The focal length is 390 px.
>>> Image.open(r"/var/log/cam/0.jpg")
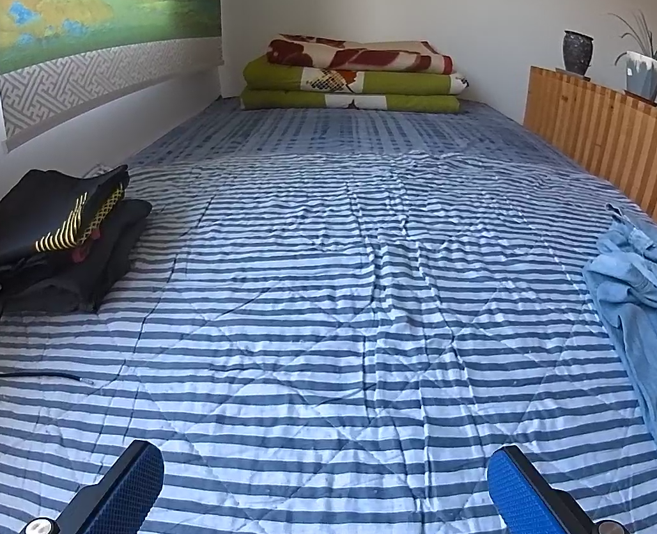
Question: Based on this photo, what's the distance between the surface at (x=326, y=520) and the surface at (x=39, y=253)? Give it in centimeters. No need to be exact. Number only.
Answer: 48

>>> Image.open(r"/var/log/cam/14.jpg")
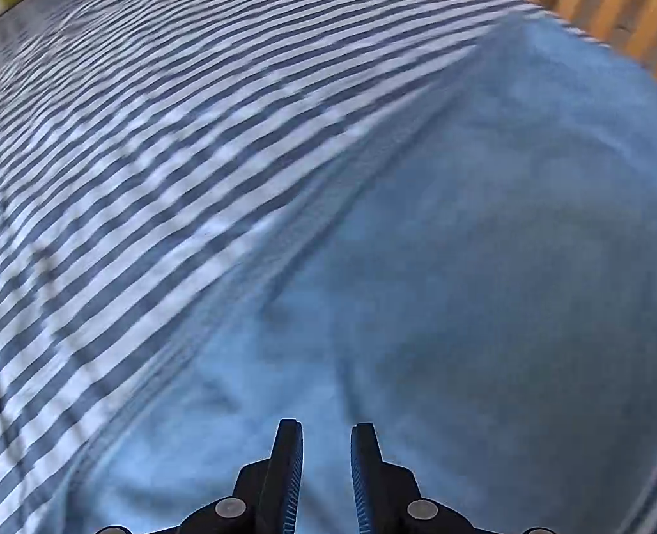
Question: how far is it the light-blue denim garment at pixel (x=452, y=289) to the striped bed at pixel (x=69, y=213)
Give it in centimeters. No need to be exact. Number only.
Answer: 25

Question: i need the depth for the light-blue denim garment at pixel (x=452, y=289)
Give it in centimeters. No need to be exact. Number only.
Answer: 19

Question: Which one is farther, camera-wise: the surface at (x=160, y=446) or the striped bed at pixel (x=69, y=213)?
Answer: striped bed at pixel (x=69, y=213)

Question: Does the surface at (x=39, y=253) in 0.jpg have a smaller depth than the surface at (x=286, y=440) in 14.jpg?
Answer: No

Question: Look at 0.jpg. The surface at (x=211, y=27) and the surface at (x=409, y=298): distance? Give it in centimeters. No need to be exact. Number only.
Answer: 214

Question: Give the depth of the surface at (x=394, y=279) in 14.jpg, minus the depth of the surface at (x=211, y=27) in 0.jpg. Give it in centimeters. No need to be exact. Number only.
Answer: -169

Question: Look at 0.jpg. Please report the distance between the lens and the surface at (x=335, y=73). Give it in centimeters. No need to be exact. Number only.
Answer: 172

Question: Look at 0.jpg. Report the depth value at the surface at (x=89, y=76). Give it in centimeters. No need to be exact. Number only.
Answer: 88

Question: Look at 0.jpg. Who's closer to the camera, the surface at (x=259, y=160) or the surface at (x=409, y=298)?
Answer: surface at (x=409, y=298)

